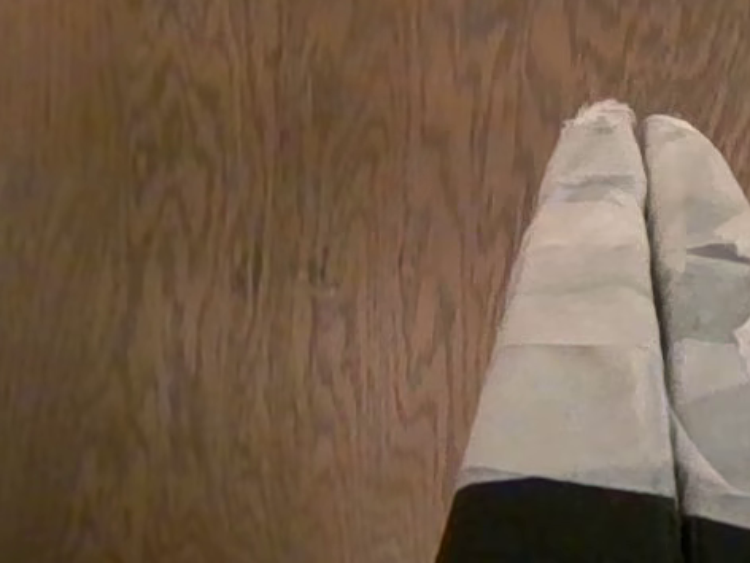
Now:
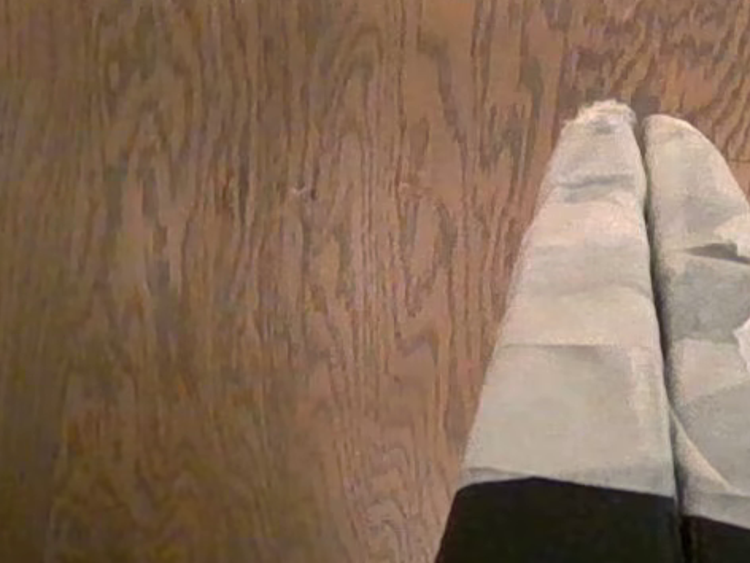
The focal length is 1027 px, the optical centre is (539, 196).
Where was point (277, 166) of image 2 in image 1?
[289, 248]
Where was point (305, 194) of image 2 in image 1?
[315, 274]
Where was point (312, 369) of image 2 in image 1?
[317, 441]
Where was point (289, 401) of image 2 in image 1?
[294, 472]
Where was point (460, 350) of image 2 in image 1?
[457, 422]
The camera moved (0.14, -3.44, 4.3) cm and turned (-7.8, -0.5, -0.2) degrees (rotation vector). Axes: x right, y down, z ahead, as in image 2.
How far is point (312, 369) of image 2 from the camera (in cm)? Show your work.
Match in image 1: (317, 441)
Lens distortion: small
Without the rotation = (317, 441) rotated by (7.8, 0.5, 0.2) degrees = (331, 296)
Shift in y = 296 − 369 = -73 px
Pixels from centre = 296 − 196 = 100 px
Depth = (focal length × move down − pixels from centre × move ahead) / shift = (1027 × (-3.44) − 100 × 4.3) / (-73) = (-3532.88 − 430) / (-73) = -3962.88 / (-73) = 54.3 cm
